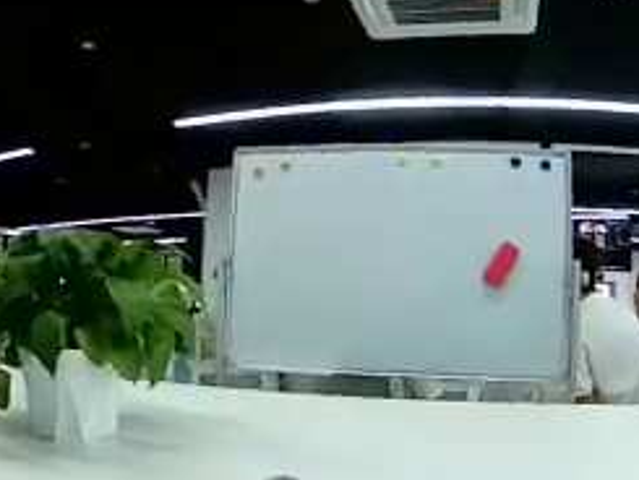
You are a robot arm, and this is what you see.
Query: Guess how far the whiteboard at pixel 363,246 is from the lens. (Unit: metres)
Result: The depth is 1.404 metres.
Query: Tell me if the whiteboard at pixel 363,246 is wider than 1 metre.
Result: no
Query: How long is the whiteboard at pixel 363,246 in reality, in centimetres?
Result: It's 89.5 centimetres long.
